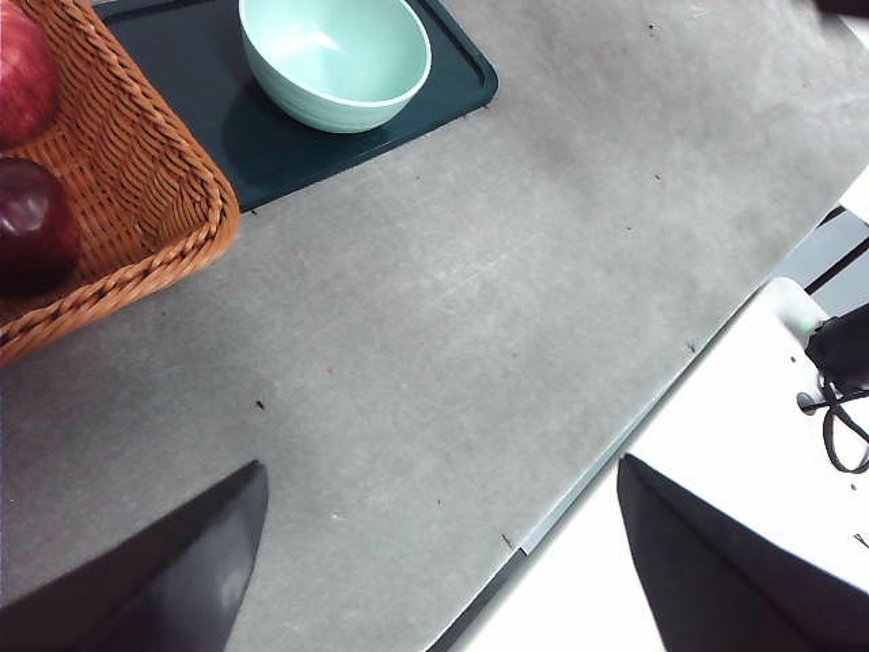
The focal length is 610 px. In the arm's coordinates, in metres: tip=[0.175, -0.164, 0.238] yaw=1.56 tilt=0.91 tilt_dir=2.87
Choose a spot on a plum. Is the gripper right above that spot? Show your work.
Plum: at (34, 224)
Spot straight below the gripper: (303, 595)
Gap right in the image ≈ -0.141 m
Gap up in the image ≈ 0.137 m
Image right, in the arm's axes = (cos(yaw), sin(yaw)) = (cos(1.56), sin(1.56)) = (0.011, 1.000)
Image up, in the arm's axes = (-sin(yaw), cos(yaw)) = (-1.000, 0.011)
Move = gap right × image right + gap up × image up = -0.141 × (0.011, 1.000) + 0.137 × (-1.000, 0.011) = (-0.139, -0.139) m
Target = tip + move = (0.175, -0.164) + (-0.139, -0.139) = (0.036, -0.303) m
Length of the move = √((-0.139)² + (-0.139)²) = 0.197 m
Lined up (within 0.02 m)? 0.197 ≥ 0.02, so no
